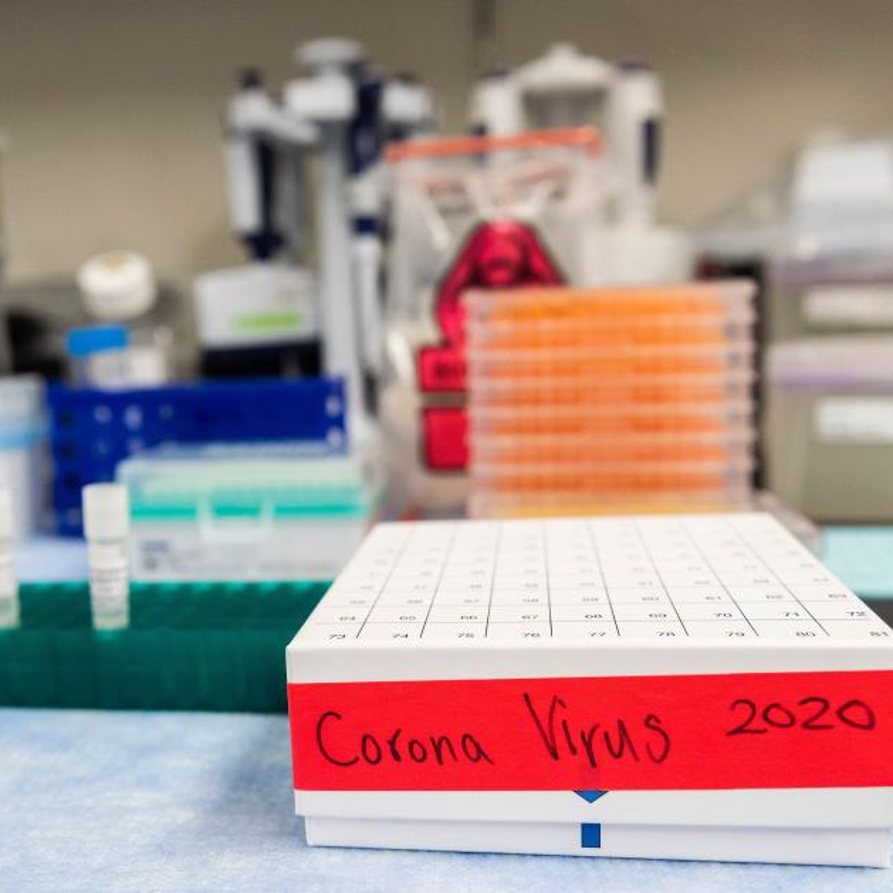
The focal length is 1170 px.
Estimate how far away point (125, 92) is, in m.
0.776
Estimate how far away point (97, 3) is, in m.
0.771
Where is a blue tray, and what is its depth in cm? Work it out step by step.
Pixel: (178, 422)
Endpoints: (53, 447), (342, 393)
Apparent size = √((342 - 53)² + (447 - 393)²) = 294 px
Actual size ≈ 13.0 cm
Distance = focal length · actual size / apparent size = 1170 · 13.0 / 294 = 51.7 cm
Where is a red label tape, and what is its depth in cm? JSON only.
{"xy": [604, 734], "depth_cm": 27.7}
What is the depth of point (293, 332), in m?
0.650
